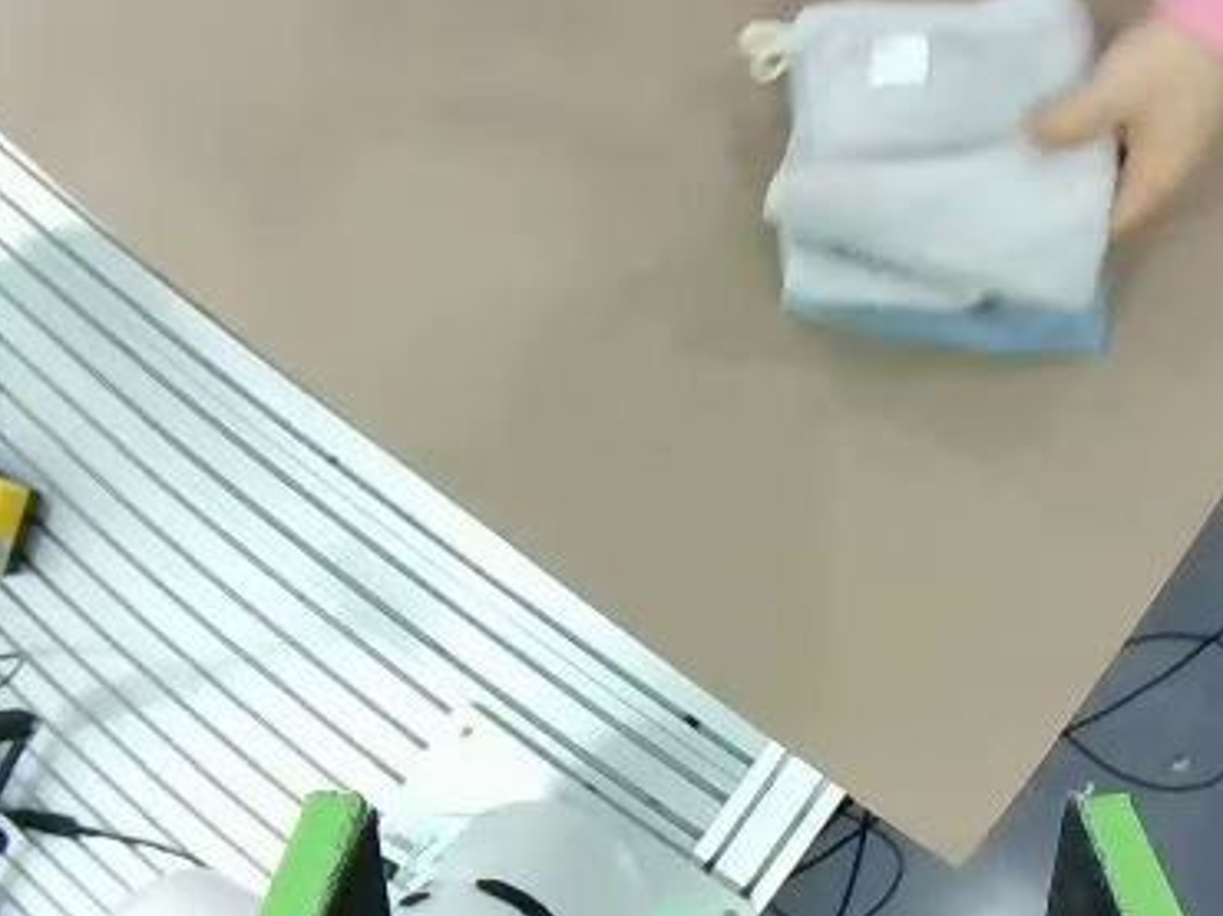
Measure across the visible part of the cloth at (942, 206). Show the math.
Physical span: about 18.1 cm
Opposite edges: (916, 2), (960, 347)
Apparent span = sqrt((960 - 916)^2 + (347 - 2)^2) = 348 px
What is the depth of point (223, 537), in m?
0.80
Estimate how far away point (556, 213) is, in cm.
65.6
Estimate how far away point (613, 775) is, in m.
0.76
